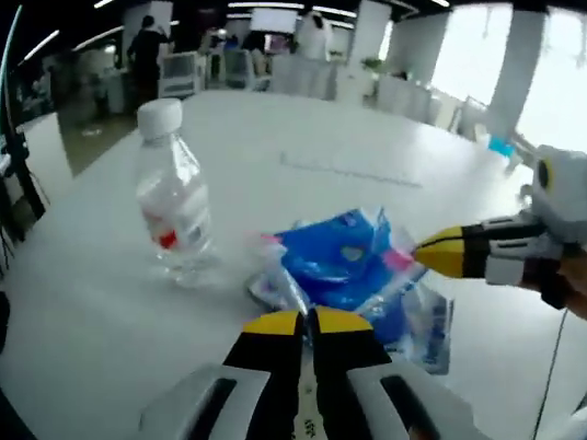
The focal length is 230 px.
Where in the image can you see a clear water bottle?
[174, 209]

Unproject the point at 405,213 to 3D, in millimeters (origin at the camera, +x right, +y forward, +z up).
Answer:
(189, 361, 9)

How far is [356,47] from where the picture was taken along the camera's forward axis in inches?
156.88

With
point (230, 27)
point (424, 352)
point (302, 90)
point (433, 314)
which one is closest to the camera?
point (424, 352)

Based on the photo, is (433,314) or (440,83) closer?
(433,314)

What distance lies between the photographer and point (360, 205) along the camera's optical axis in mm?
363

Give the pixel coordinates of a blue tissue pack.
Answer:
(349,265)

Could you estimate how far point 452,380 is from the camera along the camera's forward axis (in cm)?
15.8

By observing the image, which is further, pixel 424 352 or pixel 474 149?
pixel 474 149

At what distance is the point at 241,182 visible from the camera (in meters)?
0.375

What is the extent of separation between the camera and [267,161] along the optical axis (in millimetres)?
434

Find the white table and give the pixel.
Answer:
(70, 302)

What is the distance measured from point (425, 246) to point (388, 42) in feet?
20.300

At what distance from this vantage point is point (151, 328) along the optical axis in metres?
0.181

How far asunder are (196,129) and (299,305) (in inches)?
21.95

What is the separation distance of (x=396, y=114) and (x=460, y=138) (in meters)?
0.553

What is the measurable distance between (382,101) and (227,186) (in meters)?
1.339

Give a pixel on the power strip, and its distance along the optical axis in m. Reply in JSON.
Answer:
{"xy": [349, 171], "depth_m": 0.441}

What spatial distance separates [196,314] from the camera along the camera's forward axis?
0.669ft

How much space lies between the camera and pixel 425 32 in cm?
294.9

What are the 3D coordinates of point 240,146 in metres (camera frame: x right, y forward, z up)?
(-0.115, 0.474, 0.158)
